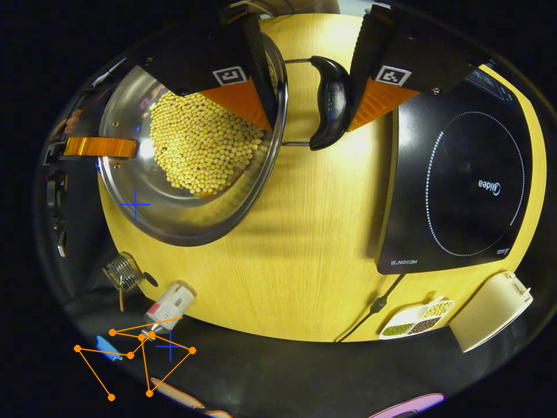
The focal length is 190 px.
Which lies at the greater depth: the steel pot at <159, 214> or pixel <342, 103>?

the steel pot at <159, 214>

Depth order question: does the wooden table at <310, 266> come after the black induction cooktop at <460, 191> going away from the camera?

yes

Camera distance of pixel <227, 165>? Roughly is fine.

about 0.20 metres

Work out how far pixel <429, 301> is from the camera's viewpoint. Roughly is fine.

about 0.22 metres

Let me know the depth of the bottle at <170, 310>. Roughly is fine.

about 0.24 metres

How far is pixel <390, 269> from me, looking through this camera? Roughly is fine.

about 0.17 metres

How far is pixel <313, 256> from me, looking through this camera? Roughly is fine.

about 0.23 metres

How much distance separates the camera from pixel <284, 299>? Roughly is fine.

about 0.28 metres

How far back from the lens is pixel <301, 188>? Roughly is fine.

about 0.20 metres

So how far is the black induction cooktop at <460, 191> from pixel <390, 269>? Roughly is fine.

about 0.13 metres

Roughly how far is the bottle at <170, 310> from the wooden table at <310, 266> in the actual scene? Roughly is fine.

about 0.27 metres

